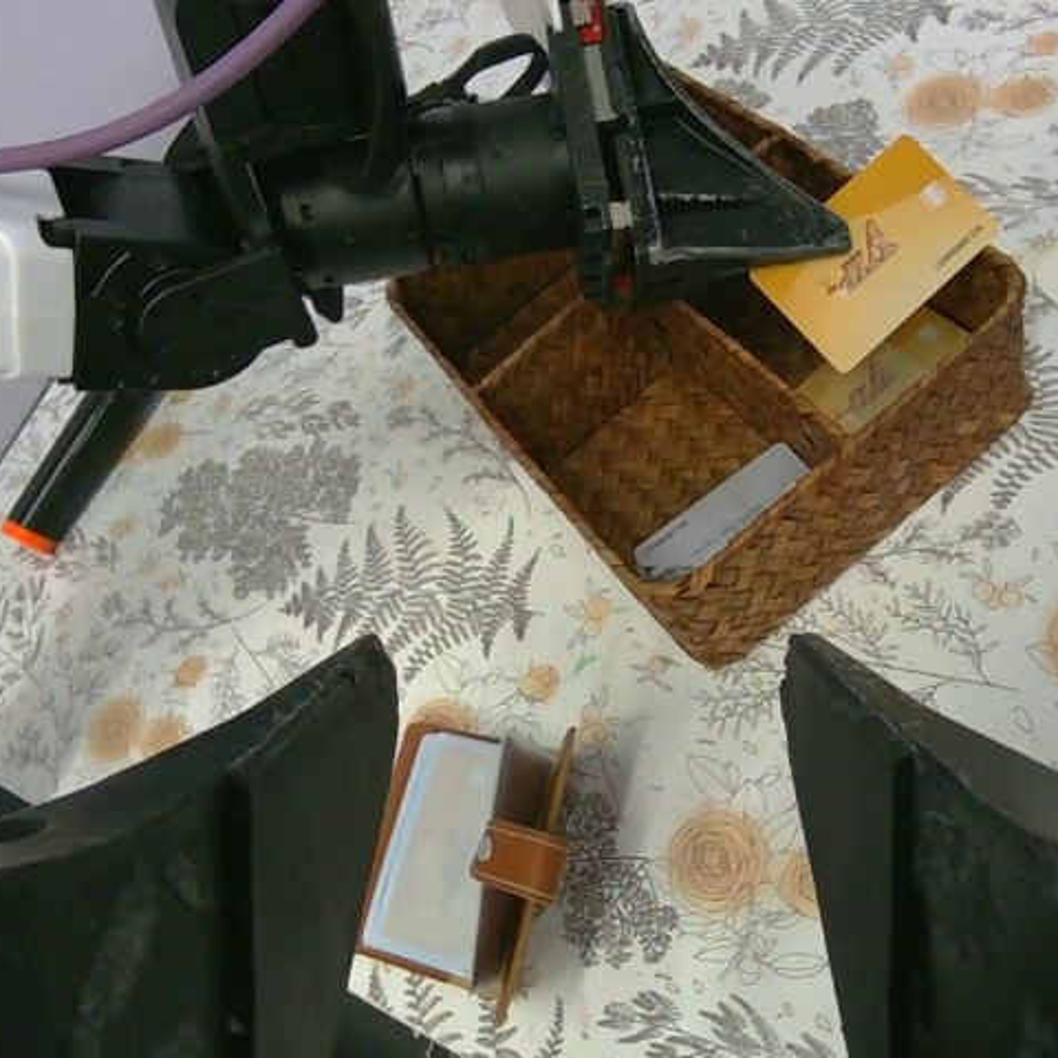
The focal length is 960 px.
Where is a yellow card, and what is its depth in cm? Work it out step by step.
Pixel: (847, 298)
Endpoints: (796, 327), (953, 179)
Size in pixels = sqrt((953 - 796)**2 + (327 - 179)**2) = 216 px
Real size ~ 7.9 cm
Distance from the camera = focal length * real size / size in pixels = 960 * 7.9 / 216 = 35.1 cm
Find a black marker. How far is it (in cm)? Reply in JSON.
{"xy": [106, 424], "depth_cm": 63.5}
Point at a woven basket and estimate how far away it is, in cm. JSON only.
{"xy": [633, 406], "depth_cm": 49.4}
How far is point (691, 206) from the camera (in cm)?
34.5
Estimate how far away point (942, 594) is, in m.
0.392
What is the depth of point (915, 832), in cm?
8.7
